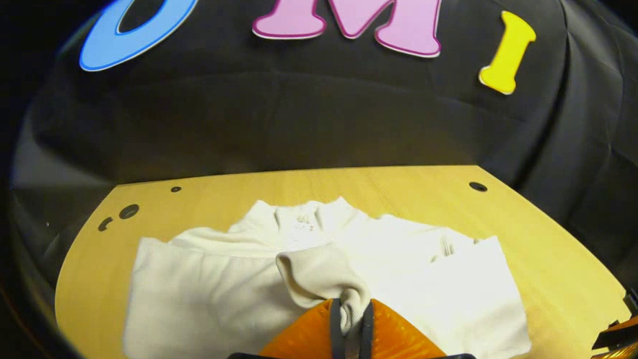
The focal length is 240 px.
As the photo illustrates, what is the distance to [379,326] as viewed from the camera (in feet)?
0.301

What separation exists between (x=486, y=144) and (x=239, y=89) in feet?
2.145

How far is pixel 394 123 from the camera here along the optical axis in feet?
1.545

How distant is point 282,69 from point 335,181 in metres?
0.279

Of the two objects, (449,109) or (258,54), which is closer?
(258,54)

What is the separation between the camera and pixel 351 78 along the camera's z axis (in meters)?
0.388

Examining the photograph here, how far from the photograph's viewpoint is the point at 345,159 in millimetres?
530

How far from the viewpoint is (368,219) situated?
351mm

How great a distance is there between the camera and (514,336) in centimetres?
10.7

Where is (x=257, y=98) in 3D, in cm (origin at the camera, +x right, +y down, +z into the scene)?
(-11.5, -16.6, 38.6)

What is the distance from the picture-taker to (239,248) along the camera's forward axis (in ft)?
0.959

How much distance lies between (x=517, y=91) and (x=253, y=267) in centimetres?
75.3

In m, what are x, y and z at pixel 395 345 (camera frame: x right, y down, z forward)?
(0.030, 0.082, 0.072)

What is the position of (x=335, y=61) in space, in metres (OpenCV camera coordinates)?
(0.020, -0.237, 0.361)

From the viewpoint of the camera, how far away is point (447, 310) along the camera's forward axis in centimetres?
16.9

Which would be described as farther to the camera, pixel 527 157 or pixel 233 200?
pixel 527 157

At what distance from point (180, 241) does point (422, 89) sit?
0.531 meters

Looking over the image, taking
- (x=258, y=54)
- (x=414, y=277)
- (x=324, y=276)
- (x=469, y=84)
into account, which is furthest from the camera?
(x=469, y=84)

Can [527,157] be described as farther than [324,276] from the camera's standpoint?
Yes

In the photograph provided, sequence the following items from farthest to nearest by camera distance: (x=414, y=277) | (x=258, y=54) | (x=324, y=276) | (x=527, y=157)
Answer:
(x=527, y=157) → (x=258, y=54) → (x=414, y=277) → (x=324, y=276)

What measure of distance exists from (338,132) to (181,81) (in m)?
0.341

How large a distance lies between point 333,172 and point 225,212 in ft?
0.859

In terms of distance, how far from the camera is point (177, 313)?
0.168 metres
